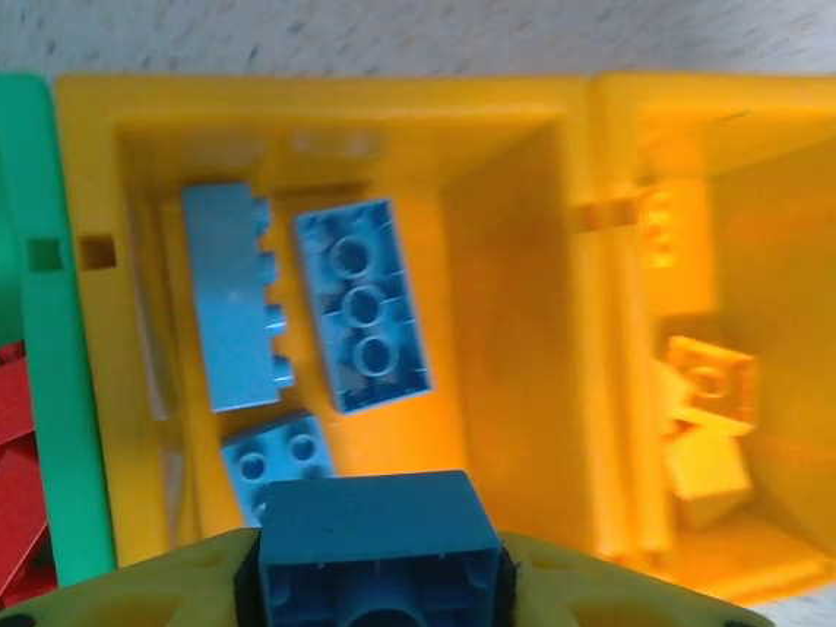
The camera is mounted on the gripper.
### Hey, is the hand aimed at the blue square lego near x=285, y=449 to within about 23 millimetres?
Nope.

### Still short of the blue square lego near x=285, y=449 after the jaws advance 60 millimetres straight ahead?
Yep.

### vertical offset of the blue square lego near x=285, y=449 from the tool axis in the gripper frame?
Down: 34 millimetres.

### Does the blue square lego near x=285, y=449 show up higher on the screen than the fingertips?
Yep.

